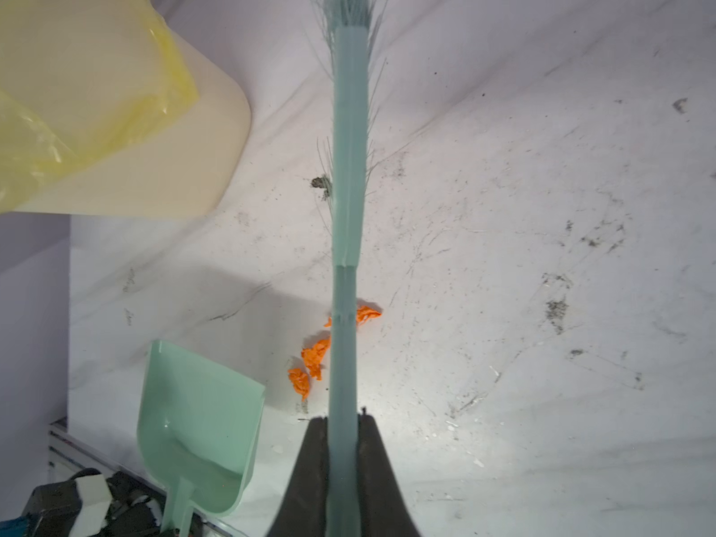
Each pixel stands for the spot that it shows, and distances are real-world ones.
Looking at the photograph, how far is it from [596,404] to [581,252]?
119 millimetres

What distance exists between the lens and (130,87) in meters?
0.224

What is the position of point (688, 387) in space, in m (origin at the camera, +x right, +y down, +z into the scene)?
(0.250, 0.084, 0.249)

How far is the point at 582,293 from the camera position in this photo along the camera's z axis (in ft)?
0.879

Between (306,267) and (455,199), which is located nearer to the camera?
(455,199)

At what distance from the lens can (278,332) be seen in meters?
0.372

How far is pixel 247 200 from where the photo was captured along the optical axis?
382 millimetres

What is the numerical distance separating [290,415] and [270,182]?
0.271 metres

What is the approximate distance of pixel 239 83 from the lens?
0.379 m

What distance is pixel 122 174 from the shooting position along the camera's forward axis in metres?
0.261

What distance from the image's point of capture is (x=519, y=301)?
0.284 metres

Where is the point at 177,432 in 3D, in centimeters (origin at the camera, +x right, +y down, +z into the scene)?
(-20.3, 17.2, 33.1)

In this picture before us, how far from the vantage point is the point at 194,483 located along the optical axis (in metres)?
0.299

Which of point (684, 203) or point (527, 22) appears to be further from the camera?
point (527, 22)

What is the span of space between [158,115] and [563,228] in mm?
364

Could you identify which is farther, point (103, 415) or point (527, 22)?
point (103, 415)

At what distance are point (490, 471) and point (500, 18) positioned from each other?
1.289 feet

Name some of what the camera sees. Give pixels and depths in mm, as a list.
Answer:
- green dustpan [199, 427]: 317 mm
- yellow liner [53, 117]: 186 mm
- green brush [347, 185]: 88 mm
